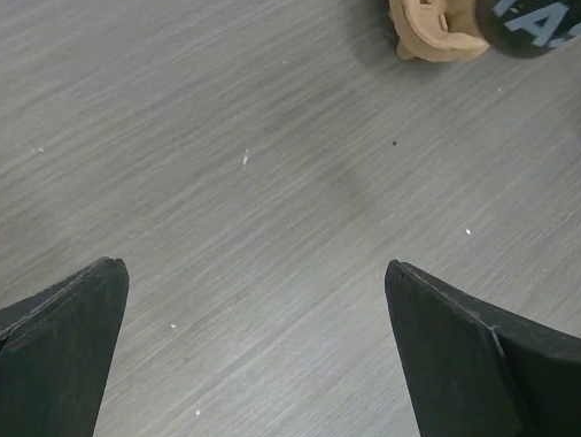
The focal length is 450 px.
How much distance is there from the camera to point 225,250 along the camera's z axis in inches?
15.73

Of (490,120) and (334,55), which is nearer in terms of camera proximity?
(334,55)

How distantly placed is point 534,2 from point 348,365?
310mm

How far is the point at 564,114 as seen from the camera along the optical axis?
538 mm

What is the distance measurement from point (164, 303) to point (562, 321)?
0.406 meters

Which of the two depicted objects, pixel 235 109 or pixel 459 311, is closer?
pixel 459 311

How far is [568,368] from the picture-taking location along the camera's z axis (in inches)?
2.54

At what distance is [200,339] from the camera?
1.246 ft

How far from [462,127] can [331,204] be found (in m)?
0.179

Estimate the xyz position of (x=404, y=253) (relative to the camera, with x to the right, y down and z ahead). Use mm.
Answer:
(111, 34, 448)

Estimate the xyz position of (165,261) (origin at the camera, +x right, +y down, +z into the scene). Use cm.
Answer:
(-10.7, 3.7, 38.3)

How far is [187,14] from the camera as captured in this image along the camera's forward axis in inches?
16.91

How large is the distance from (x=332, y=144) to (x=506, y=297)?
0.779ft

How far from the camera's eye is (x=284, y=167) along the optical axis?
16.89 inches

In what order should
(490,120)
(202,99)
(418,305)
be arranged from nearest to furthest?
(418,305), (202,99), (490,120)

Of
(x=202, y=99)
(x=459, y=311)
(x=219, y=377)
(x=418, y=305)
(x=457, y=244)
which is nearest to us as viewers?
(x=459, y=311)

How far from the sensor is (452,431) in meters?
0.102

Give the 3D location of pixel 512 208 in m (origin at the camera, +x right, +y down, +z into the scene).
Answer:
(0.237, -0.011, 0.493)

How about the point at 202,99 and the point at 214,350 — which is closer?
the point at 214,350

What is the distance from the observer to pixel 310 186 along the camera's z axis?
0.433 m

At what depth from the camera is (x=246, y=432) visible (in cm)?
37.7

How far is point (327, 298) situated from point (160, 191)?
0.180 metres

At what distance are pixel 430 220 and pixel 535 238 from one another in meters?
0.127
